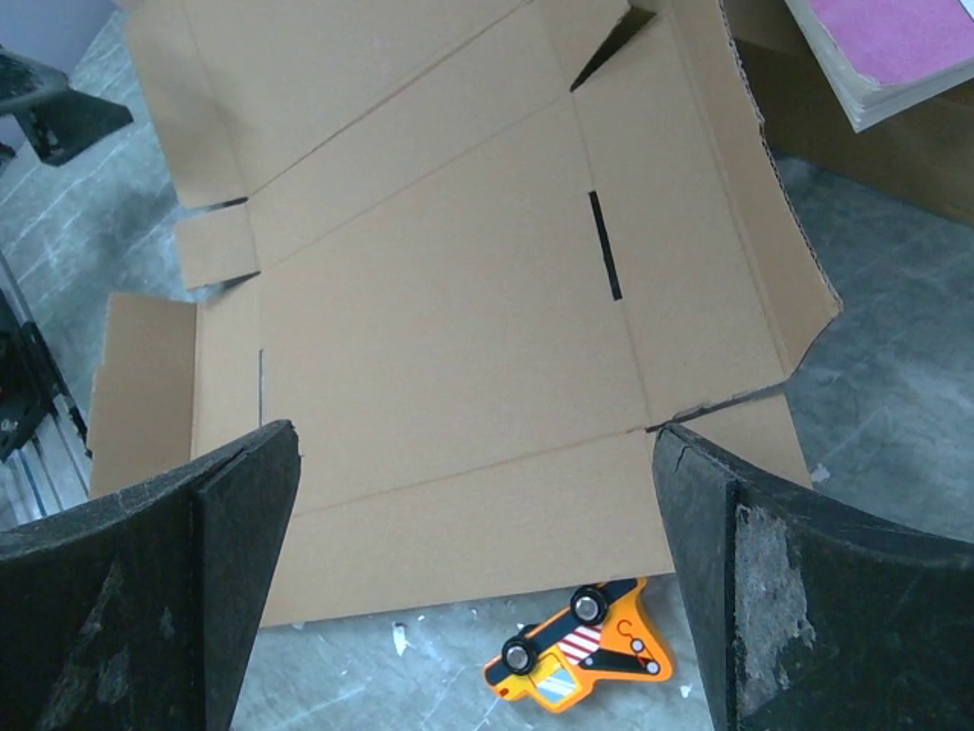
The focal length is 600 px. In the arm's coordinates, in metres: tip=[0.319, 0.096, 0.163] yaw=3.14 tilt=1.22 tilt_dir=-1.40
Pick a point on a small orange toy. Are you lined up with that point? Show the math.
Small orange toy: at (600, 638)
Going straight down, the gripper lands at: (616, 477)
Gap right in the picture ≈ -0.014 m
Gap up in the picture ≈ -0.066 m
Picture right, in the arm's axes = (cos(yaw), sin(yaw)) = (cos(3.14), sin(3.14)) = (-1.000, 0.002)
Picture up, in the arm's axes = (-sin(yaw), cos(yaw)) = (-0.002, -1.000)
Move = gap right · picture right + gap up · picture up = -0.014 · (-1.000, 0.002) + (-0.066) · (-0.002, -1.000) = (0.014, 0.066) m
Target = tip + move = (0.319, 0.096) + (0.014, 0.066) = (0.333, 0.162) m
Length of the move = √(0.014² + 0.066²) = 0.067 m
Lined up (within 0.02 m)? 0.067 ≥ 0.02, so no
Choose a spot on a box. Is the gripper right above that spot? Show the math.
Box: at (515, 239)
Going straight down, the gripper lands at: (616, 477)
Gap right in the picture ≈ -0.047 m
Gap up in the picture ≈ 0.125 m
Picture right, in the arm's axes = (cos(yaw), sin(yaw)) = (cos(3.14), sin(3.14)) = (-1.000, 0.002)
Picture up, in the arm's axes = (-sin(yaw), cos(yaw)) = (-0.002, -1.000)
Move = gap right · picture right + gap up · picture up = -0.047 · (-1.000, 0.002) + 0.125 · (-0.002, -1.000) = (0.047, -0.125) m
Target = tip + move = (0.319, 0.096) + (0.047, -0.125) = (0.366, -0.029) m
Length of the move = √(0.047² + (-0.125)²) = 0.134 m
Lined up (within 0.02 m)? 0.134 ≥ 0.02, so no
